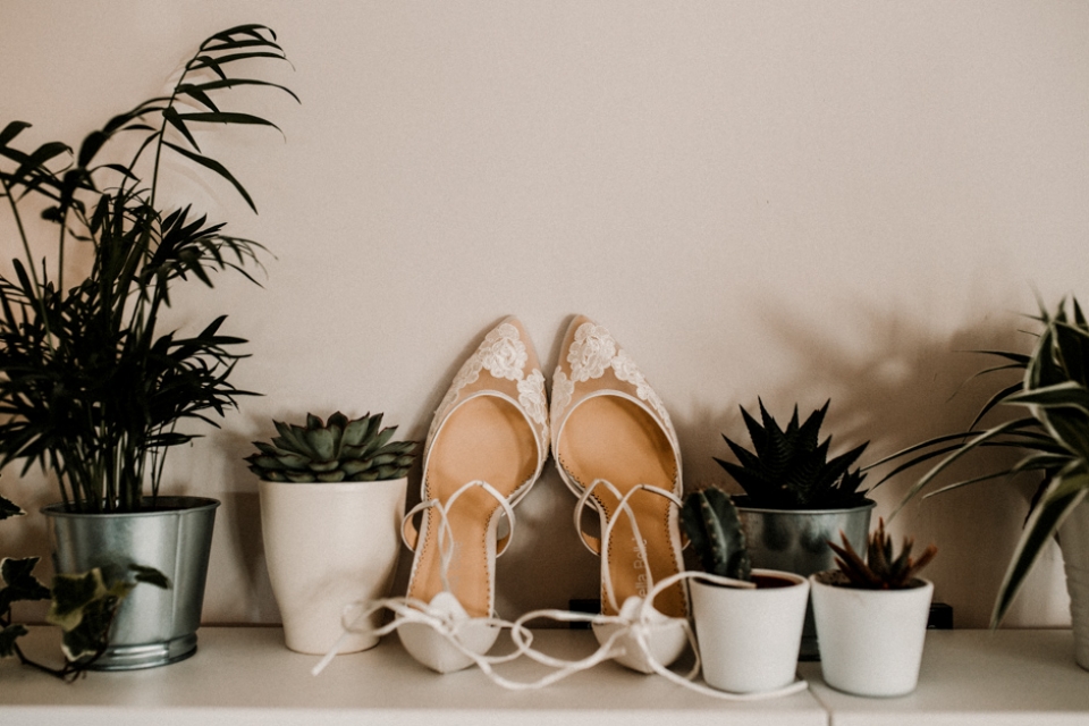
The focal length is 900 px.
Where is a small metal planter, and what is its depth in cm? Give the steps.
Position in the image: (149, 547)
Edge pixels: (126, 515), (171, 660)
Apparent size = √((171 - 126)² + (660 - 515)²) = 152 px
Real size ≈ 10.1 cm
Depth = focal length · real size / apparent size = 900 · 10.1 / 152 = 59.8 cm
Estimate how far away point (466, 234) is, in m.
0.721
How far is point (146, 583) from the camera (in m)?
0.593
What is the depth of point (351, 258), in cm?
72.5
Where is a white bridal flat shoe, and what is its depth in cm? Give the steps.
Position in the image: (472, 497)
Edge pixels: (431, 667), (513, 317)
Apparent size = √((513 - 431)² + (667 - 317)²) = 359 px
Real size ≈ 27.3 cm
Depth = focal length · real size / apparent size = 900 · 27.3 / 359 = 68.4 cm
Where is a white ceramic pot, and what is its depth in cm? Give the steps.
Position in the image: (330, 556)
Edge pixels: (310, 651), (344, 483)
Apparent size = √((344 - 310)² + (651 - 483)²) = 171 px
Real size ≈ 11.9 cm
Depth = focal length · real size / apparent size = 900 · 11.9 / 171 = 62.6 cm
